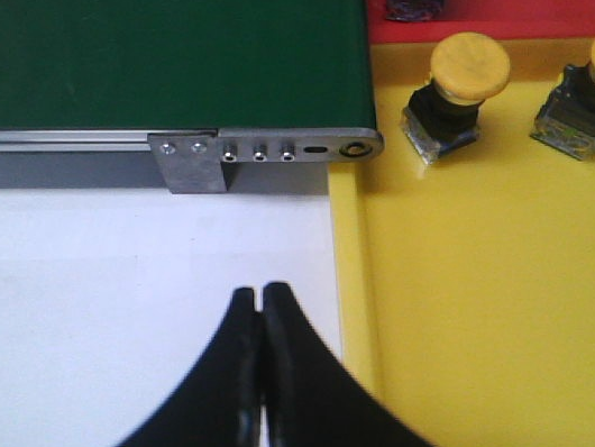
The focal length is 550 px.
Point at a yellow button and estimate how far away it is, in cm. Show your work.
Position in the image: (468, 62)
Edge pixels: (437, 83), (504, 49)
Size in pixels = sqrt((504 - 437)^2 + (83 - 49)^2) = 75 px
Physical size ≈ 3.8 cm
Distance = focal length * physical size / size in pixels = 550 * 3.8 / 75 = 27.9 cm
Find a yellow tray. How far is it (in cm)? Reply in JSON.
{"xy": [478, 257], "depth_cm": 30.8}
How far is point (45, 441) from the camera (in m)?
0.28
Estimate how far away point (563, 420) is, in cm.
27.1
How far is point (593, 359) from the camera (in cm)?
28.2
